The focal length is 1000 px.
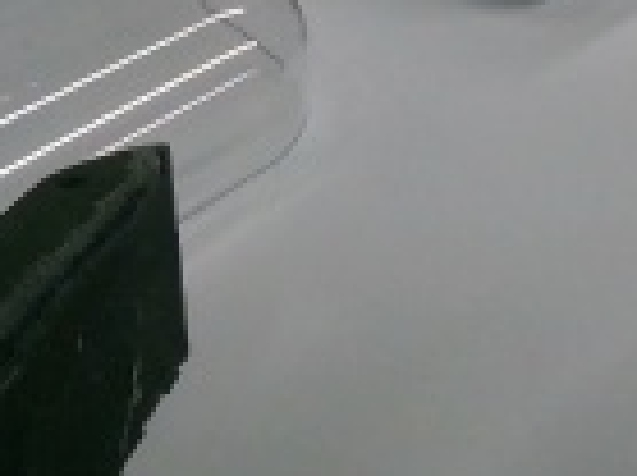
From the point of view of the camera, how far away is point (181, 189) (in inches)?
7.72

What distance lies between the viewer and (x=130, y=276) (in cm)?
8.8

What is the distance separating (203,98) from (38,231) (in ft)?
0.428

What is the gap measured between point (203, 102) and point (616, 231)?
8.8cm

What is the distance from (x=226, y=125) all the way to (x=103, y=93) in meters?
0.026

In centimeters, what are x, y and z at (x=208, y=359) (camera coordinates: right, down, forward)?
(-1.7, 2.0, 17.5)

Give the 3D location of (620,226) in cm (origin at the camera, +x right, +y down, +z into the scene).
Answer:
(6.0, -0.2, 19.2)

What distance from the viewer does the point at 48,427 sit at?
0.076 metres

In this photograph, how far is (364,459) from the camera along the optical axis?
0.164 meters

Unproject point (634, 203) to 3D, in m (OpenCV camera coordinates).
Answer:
(0.064, -0.007, 0.196)

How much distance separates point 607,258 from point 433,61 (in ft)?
0.203

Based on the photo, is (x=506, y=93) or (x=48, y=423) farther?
(x=506, y=93)

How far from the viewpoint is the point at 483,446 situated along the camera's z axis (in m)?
0.165

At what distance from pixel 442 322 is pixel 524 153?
46 millimetres

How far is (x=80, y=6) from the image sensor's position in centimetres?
22.7

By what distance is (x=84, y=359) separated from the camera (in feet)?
0.265

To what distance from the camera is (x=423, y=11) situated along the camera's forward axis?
0.756 ft

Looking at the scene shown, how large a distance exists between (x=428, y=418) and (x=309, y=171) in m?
0.057

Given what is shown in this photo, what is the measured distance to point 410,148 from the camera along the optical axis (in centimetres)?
20.4
